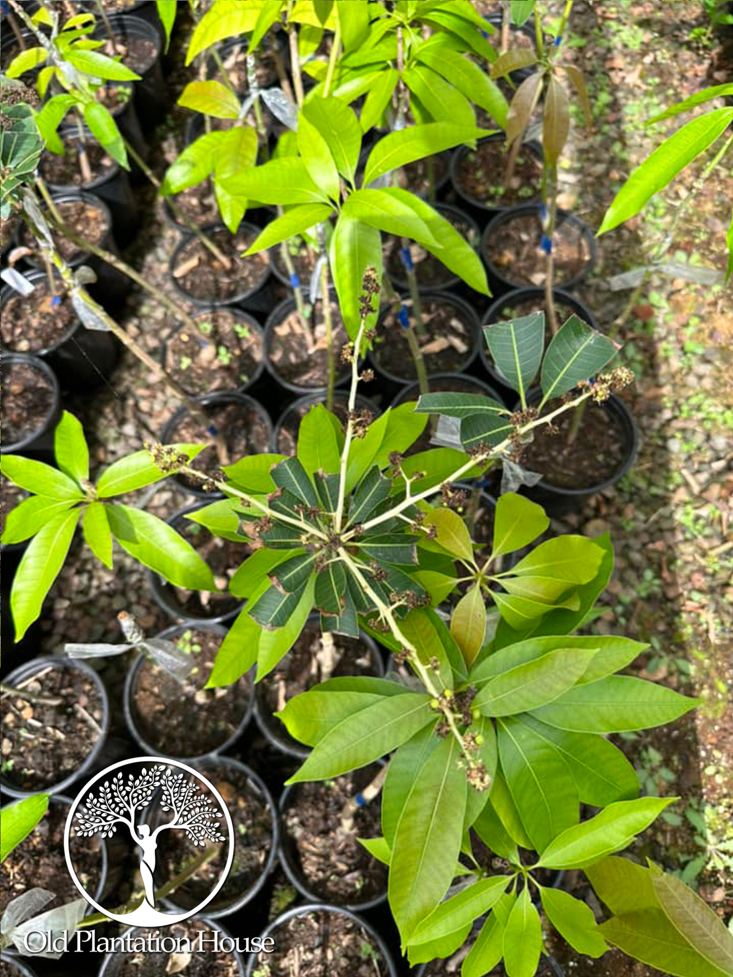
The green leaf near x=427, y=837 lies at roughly 90.7 centimeters from the camera.
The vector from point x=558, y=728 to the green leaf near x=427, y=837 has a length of 16.4 centimeters.
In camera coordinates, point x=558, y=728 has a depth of 99.5 centimeters.
